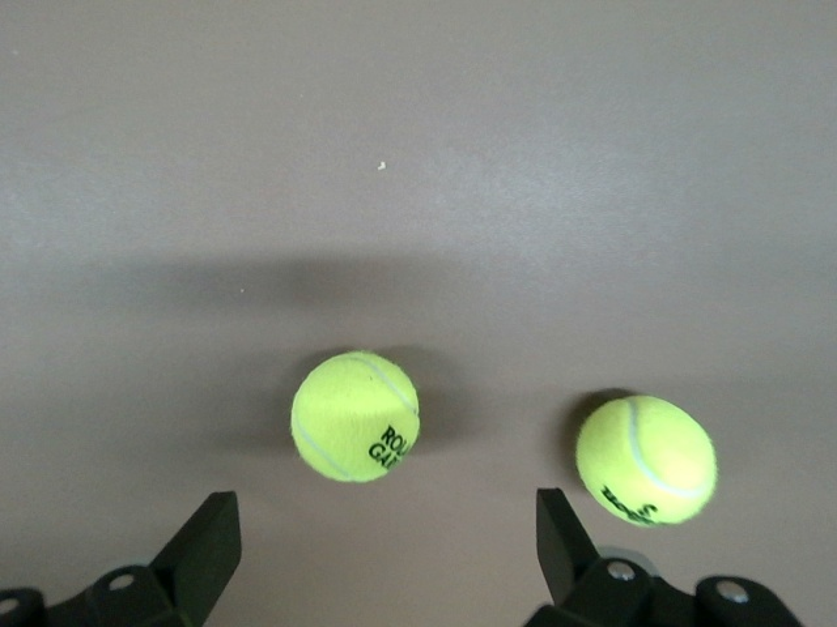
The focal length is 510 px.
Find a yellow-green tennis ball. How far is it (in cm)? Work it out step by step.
Position in the image: (644, 453)
Edges: (577, 461), (714, 461)
Size in pixels = 714 - 577 = 137 px
Actual size ~ 6.6 cm
Depth = focal length * actual size / size in pixels = 510 * 6.6 / 137 = 24.6 cm
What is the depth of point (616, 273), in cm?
28.6
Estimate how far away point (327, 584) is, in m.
0.316
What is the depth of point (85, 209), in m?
0.284
